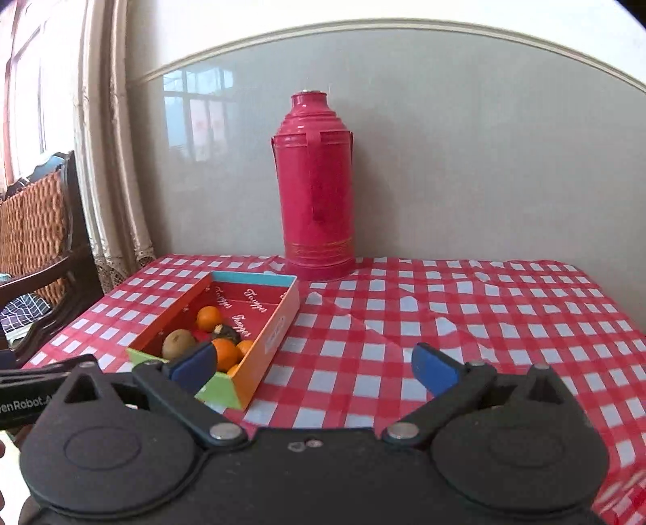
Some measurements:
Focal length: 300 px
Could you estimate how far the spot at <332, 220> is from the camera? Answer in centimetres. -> about 55 cm
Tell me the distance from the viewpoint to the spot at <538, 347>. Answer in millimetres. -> about 340 mm
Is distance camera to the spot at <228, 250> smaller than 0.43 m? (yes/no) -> no
